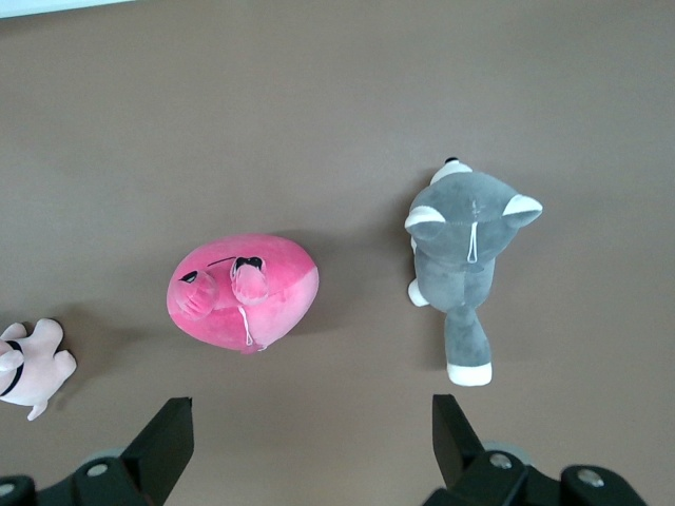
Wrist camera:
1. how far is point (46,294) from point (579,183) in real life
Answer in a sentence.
My estimate is 79.7 cm.
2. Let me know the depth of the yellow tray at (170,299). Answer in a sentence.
I don't see the yellow tray anywhere in the frame.
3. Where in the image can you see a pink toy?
(244,291)
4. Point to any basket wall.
I can't find the basket wall in this picture.
